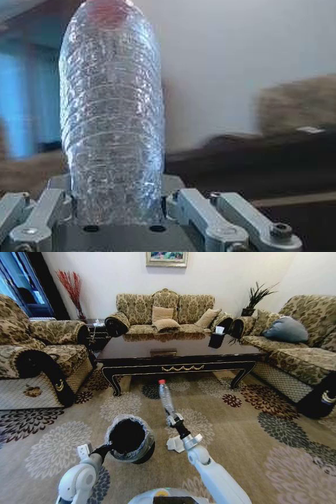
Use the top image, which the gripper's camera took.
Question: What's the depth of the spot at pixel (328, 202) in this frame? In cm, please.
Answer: It's about 76.6 cm away.

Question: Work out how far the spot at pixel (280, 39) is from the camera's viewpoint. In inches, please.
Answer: The depth is 119.6 in.

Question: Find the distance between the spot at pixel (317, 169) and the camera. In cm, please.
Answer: I'd estimate 76.9 cm.

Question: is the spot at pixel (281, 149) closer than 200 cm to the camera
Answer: yes

